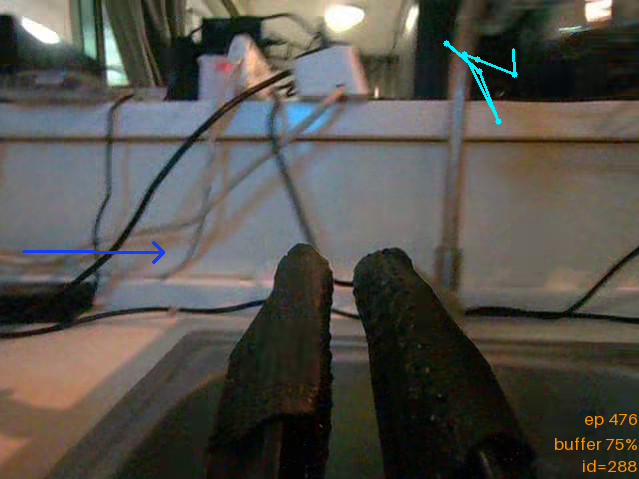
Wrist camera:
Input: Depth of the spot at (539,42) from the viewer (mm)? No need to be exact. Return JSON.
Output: {"value_mm": 473}
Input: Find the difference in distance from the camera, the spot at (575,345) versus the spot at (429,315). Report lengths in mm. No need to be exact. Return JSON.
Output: {"value_mm": 307}
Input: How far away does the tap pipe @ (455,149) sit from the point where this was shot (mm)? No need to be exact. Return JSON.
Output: {"value_mm": 373}
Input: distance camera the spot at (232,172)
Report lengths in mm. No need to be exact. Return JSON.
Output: {"value_mm": 428}
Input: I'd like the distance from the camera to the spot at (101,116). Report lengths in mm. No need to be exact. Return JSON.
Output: {"value_mm": 424}
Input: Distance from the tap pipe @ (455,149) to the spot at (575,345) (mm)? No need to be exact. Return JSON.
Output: {"value_mm": 219}
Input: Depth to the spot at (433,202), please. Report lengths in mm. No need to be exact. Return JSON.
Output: {"value_mm": 422}
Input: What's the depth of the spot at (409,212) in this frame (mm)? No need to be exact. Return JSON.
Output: {"value_mm": 426}
